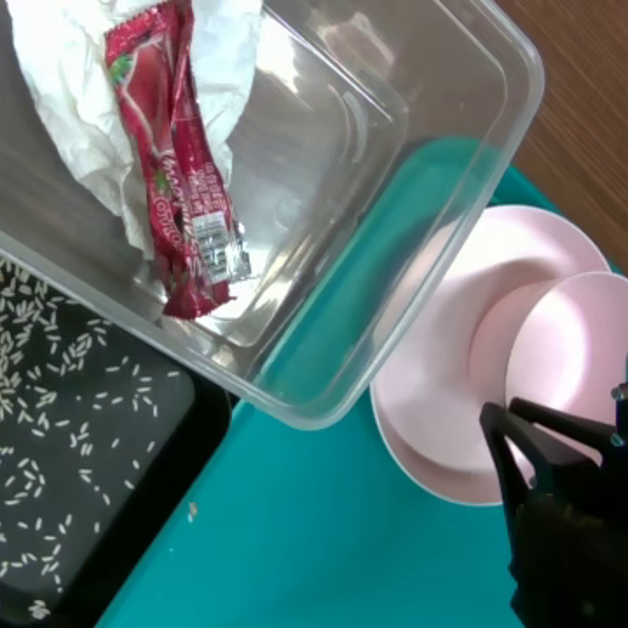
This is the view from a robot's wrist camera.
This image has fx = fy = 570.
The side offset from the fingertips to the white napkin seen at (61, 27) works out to 0.079 meters to the left.
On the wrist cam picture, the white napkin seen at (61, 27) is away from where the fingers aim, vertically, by 0.077 meters up.
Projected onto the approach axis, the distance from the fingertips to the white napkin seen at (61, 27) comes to 0.196 meters.
